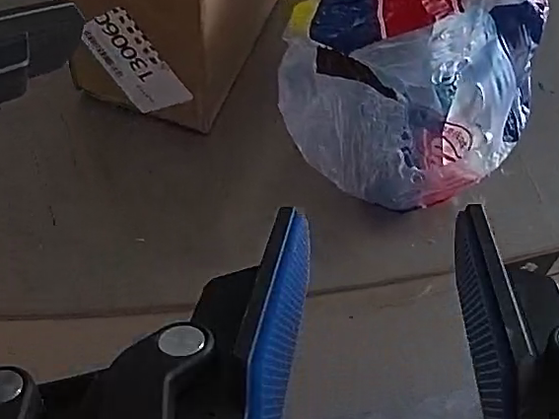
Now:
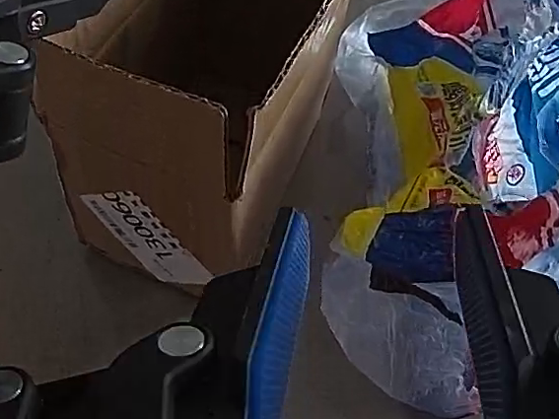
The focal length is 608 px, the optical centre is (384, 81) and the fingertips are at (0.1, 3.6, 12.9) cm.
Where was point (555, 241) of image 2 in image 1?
[463, 4]
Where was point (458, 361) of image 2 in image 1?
[397, 137]
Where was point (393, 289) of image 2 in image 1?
[337, 71]
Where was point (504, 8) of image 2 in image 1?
out of view
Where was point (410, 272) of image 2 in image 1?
[345, 40]
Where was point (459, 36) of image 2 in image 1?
out of view
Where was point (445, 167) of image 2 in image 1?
out of view
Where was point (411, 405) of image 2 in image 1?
[362, 198]
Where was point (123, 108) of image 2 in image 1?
out of view
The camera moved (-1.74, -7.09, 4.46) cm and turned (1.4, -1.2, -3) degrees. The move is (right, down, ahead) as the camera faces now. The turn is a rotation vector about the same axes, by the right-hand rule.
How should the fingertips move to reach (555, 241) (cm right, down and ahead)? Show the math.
Same point in image 1: (463, 4)
Lens distortion: large, but it has little effect on this depth
Corrected for the turn = (463, 4) rotated by (-1.4, 1.2, 3) degrees = (479, 23)
Shift in y = 23 − 241 = -218 px
Pixels from centre = 23 − 81 = -58 px
Depth = (focal length × move down − pixels from centre × move ahead) ÷ shift = (608 × (-7.09) − (-58) × 4.46) ÷ (-218) = (-4310.72 − (-258.68)) ÷ (-218) = -4052.04 ÷ (-218) = 18.6 cm
Right of the camera ≈ 5.5 cm
Down from the camera ≈ 5.2 cm
Offset = (right, down, depth) − fingertips = (5.5, 5.2, 18.6) − (0.1, 3.6, 12.9) = (5.4, 1.6, 5.7) cm
If I closed now, would that point be between the fingertips? no
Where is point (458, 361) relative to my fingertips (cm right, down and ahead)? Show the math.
Same point in image 1: (397, 137)
Lens distortion: too large to triangulate
Depth ≈ 20.0 cm
Right of the camera ≈ 2.7 cm
Down from the camera ≈ 10.0 cm
Offset = (right, down, depth) − fingertips = (2.7, 10.0, 20.0) − (0.1, 3.6, 12.9) = (2.6, 6.4, 7.1) cm
If I closed now, would that point be between the fingertips? no
